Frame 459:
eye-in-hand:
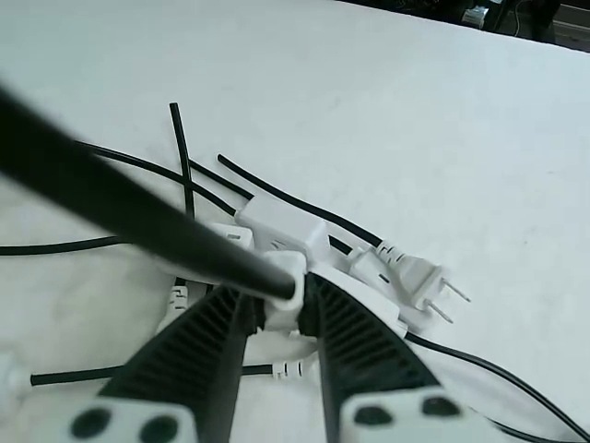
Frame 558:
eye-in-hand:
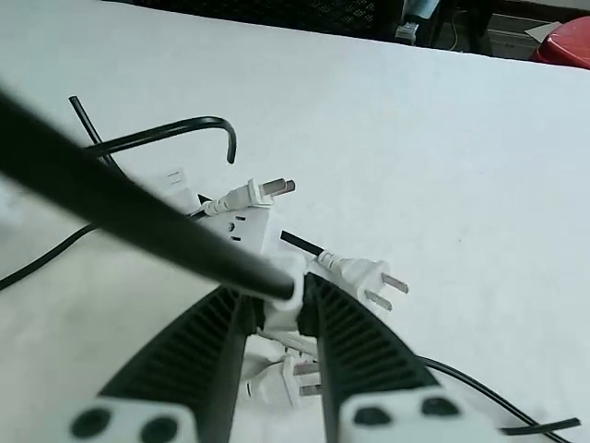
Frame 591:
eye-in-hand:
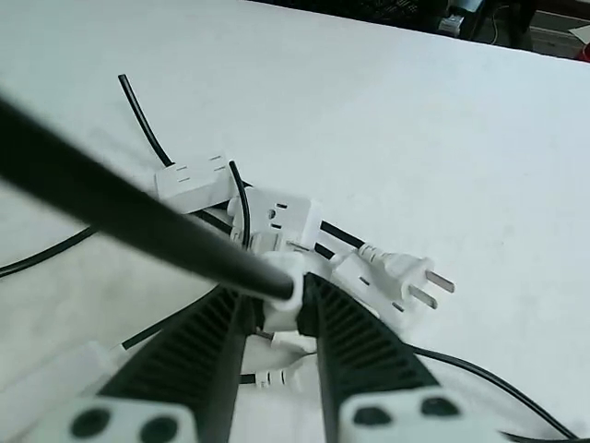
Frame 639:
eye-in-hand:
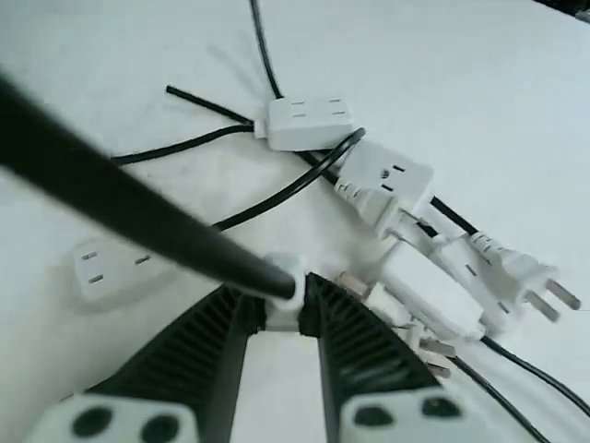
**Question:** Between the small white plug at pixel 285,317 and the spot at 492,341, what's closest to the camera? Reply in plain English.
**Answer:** Measured from the camera, the closer of the small white plug at pixel 285,317 and the spot at 492,341 is the small white plug at pixel 285,317.

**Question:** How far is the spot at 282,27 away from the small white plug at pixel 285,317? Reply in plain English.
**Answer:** The 3D distance between the spot at 282,27 and the small white plug at pixel 285,317 comes to 10.0 inches.

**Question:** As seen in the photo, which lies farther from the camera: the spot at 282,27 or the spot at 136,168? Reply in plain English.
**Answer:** Of the spot at 282,27 and the spot at 136,168, the more distant from the viewpoint is the spot at 282,27.

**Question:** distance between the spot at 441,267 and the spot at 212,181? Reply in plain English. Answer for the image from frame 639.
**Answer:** Between the spot at 441,267 and the spot at 212,181, the distance is 5.2 inches.

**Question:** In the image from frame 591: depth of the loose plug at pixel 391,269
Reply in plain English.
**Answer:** From where the picture was taken, the loose plug at pixel 391,269 is about 8.5 inches away.

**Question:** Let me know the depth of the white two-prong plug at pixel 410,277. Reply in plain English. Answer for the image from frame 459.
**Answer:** Looking through the camera, the white two-prong plug at pixel 410,277 is about 8.4 inches away.

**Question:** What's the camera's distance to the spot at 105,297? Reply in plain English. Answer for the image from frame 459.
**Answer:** The camera is separated from the spot at 105,297 by 9.3 inches.

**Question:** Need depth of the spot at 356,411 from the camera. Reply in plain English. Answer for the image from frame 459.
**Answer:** The range from the camera to the spot at 356,411 is 3.0 inches.

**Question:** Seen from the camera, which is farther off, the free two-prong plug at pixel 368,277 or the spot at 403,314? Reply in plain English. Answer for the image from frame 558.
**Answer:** Of the free two-prong plug at pixel 368,277 and the spot at 403,314, the more remote from the camera is the spot at 403,314.

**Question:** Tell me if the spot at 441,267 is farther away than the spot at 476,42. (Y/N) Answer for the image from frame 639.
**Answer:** N.

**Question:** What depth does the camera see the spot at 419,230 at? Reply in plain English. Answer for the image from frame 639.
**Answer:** Measured from the camera, the spot at 419,230 is 9.2 inches away.

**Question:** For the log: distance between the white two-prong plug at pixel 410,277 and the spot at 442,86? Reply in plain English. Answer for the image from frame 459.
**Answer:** The estimated distance from the spot at 442,86 to the white two-prong plug at pixel 410,277 is 7.7 inches.

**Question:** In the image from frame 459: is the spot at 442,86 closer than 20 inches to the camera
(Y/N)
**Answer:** Y.

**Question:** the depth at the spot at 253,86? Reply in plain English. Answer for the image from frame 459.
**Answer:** The depth at the spot at 253,86 is 13.4 inches.

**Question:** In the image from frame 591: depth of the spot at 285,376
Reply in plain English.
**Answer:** The estimated depth of the spot at 285,376 from the camera is 8.2 inches.

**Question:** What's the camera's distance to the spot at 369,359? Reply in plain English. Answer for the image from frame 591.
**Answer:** Looking through the camera, the spot at 369,359 is about 3.6 inches away.

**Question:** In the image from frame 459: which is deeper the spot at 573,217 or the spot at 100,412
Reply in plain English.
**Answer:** Between the spot at 573,217 and the spot at 100,412, the one lying at greater depth is the spot at 573,217.

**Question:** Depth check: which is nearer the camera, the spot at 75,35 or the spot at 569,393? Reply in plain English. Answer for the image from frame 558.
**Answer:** Of the spot at 75,35 and the spot at 569,393, the lower depth value goes to the spot at 569,393.

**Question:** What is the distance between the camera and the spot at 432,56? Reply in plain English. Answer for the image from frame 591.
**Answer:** The estimated depth of the spot at 432,56 from the camera is 14.9 inches.

